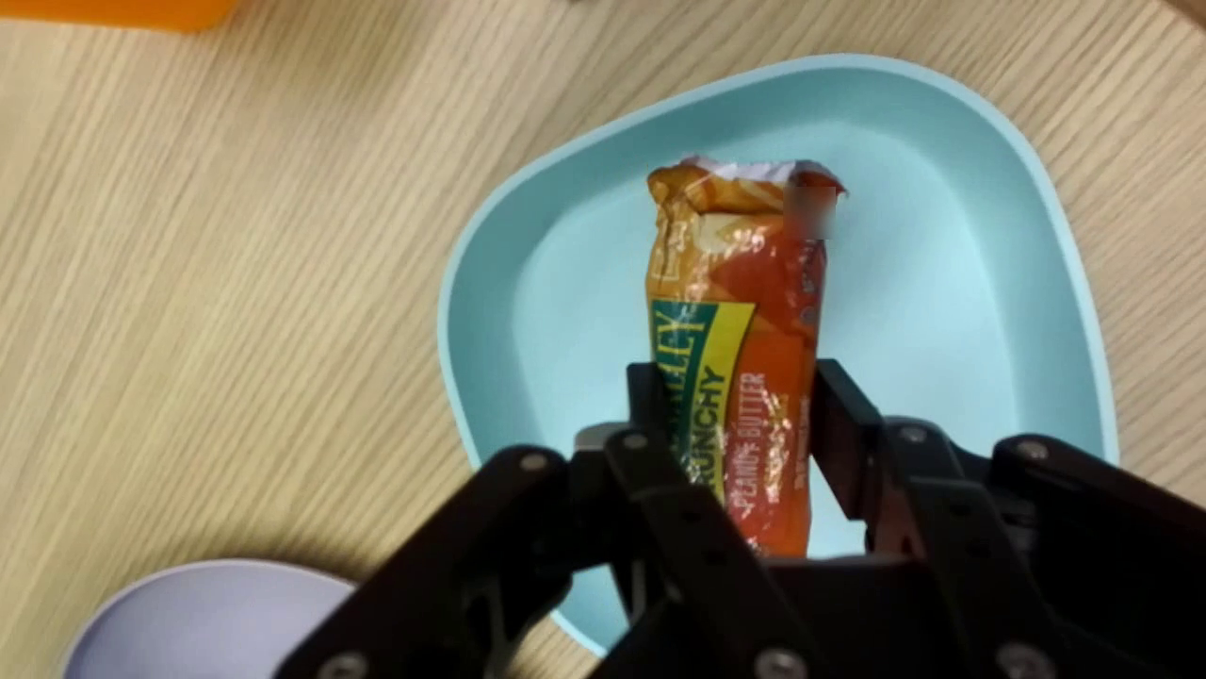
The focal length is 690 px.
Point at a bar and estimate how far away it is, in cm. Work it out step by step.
Pixel: (745, 273)
Edges: (651, 344), (813, 360)
Apparent span = √((813 - 651)² + (360 - 344)²) = 163 px
Actual span ≈ 3.8 cm
Distance = focal length × actual span / apparent span = 690 × 3.8 / 163 = 16.1 cm
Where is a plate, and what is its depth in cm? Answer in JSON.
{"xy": [579, 322], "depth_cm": 24.4}
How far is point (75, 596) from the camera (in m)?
0.320
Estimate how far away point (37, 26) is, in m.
0.260
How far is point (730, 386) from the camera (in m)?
0.159
